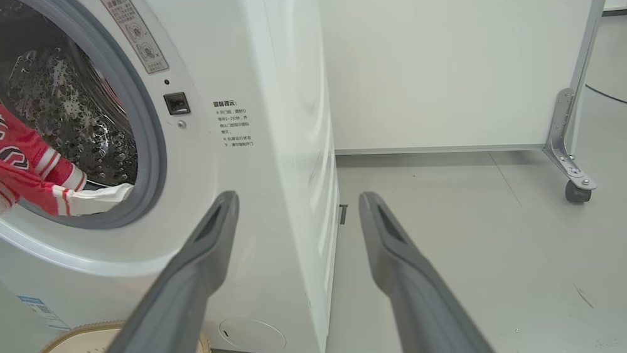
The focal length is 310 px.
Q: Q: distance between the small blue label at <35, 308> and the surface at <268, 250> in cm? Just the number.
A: 50.7
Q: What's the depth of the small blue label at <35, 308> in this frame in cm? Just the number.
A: 48.5
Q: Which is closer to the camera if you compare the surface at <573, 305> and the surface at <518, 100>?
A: surface at <573, 305>
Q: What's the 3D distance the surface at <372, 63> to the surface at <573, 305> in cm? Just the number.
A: 60.5
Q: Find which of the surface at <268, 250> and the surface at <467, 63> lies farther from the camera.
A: surface at <467, 63>
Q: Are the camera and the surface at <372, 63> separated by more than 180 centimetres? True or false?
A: False
